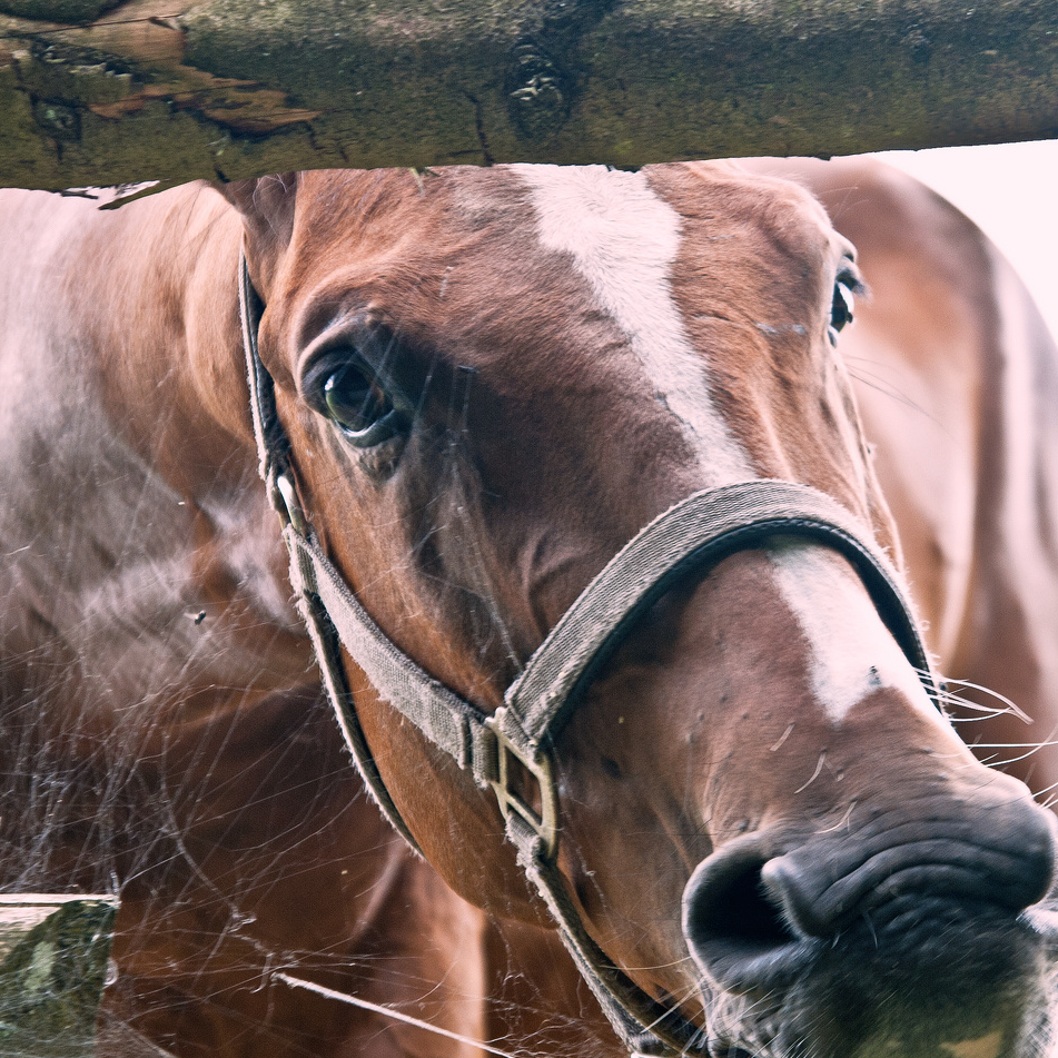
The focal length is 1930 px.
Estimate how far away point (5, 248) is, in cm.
133.6
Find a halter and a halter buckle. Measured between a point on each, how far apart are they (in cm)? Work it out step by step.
Halter: pixel (551, 682), depth ≈ 87.2 cm
Halter buckle: pixel (514, 798), depth ≈ 92.1 cm
Offset in the image plane ≈ 6.0 cm
Depth offset = 92.1 − 87.2 = 4.9 cm
Straight-line distance = √(offset in the image plane² + depth offset²) = √(6.0² + 4.9²) = 7.7 cm
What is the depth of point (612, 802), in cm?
87.0
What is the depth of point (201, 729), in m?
1.309
